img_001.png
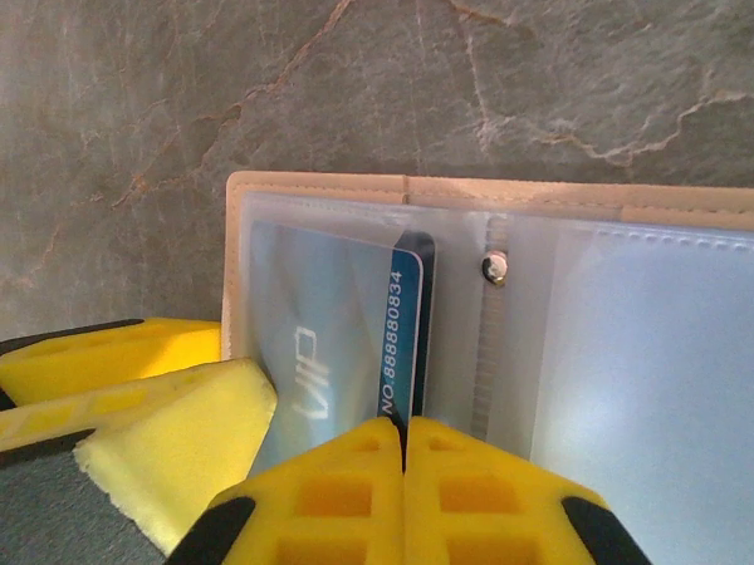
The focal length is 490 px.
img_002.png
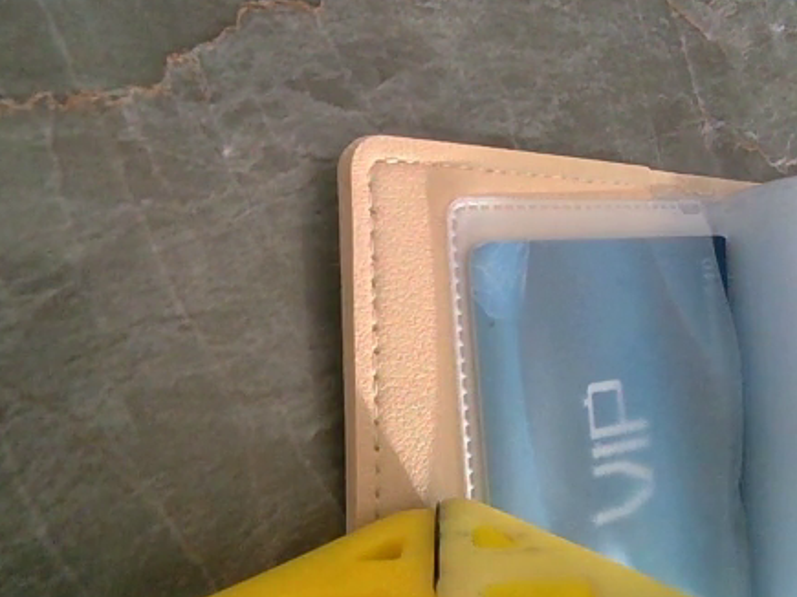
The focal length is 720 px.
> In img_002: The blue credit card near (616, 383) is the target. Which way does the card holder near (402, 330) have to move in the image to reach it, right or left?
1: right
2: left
1
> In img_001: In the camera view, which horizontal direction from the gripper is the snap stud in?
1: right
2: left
1
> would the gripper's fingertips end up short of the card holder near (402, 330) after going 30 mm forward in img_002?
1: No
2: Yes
1
